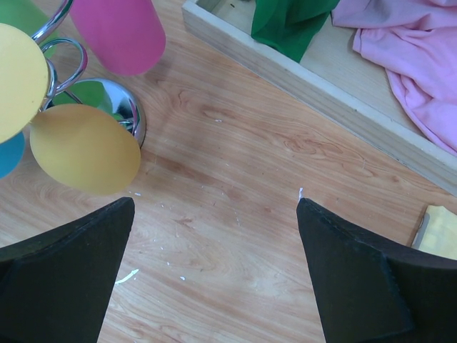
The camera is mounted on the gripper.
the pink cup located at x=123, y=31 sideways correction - Left 8.9 centimeters.
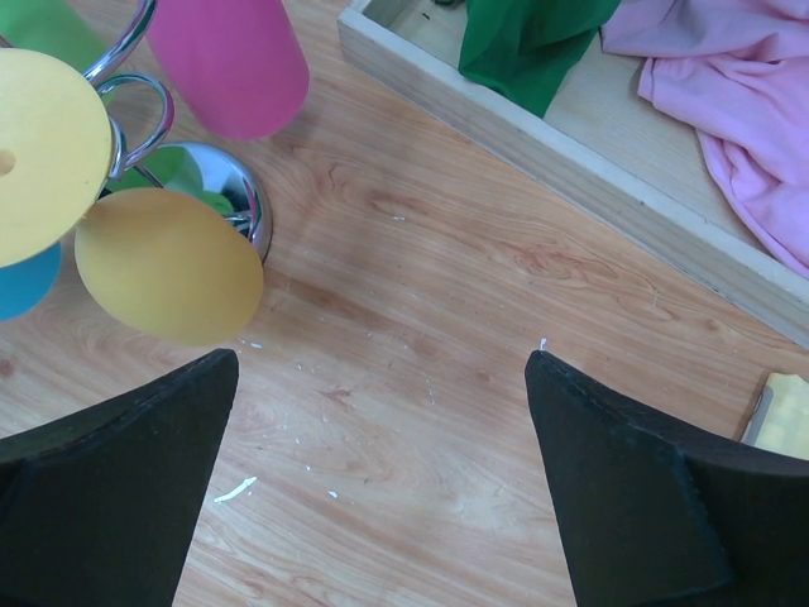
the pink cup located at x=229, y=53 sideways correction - Left 8.3 centimeters.
